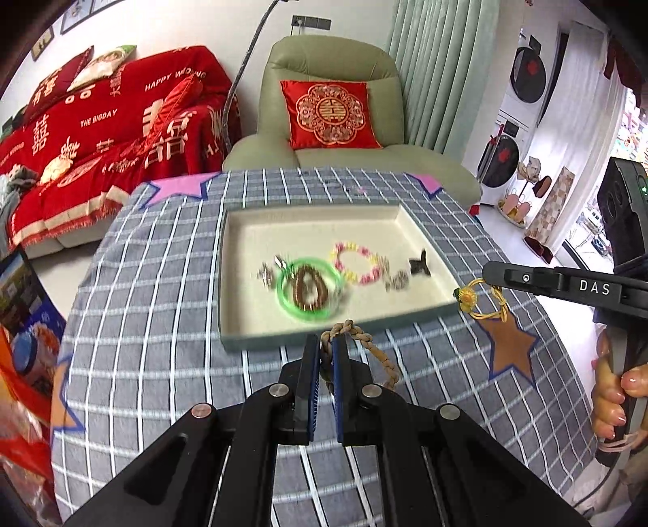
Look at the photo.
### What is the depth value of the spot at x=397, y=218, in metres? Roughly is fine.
Depth: 0.42 metres.

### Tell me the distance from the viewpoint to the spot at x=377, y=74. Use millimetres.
Roughly 1003 millimetres.

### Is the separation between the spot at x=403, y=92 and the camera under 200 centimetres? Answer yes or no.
yes

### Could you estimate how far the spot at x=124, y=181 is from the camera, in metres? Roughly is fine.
0.68 metres from the camera.

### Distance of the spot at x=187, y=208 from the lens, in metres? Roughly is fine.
Close to 0.38 metres.

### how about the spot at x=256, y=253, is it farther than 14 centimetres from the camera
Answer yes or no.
yes

